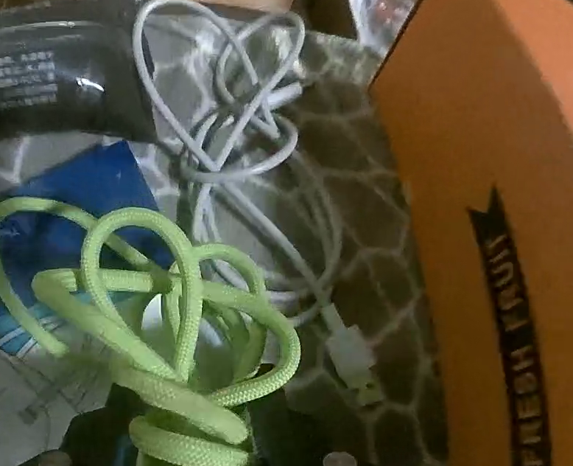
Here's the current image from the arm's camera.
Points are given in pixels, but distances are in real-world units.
Measure how far point (311, 153) and point (121, 324) are from each other.

119mm

Point (20, 135) — depth?

153mm

What's the range from the camera to point (7, 167)?

146mm

Is the distance from the camera to point (202, 68) smaller than the distance from the camera to point (516, 447)?

no

Which is closest to the camera between point (311, 153) and point (373, 423)?

point (373, 423)

Where along the depth axis is point (121, 324), counting from the camera?

95mm

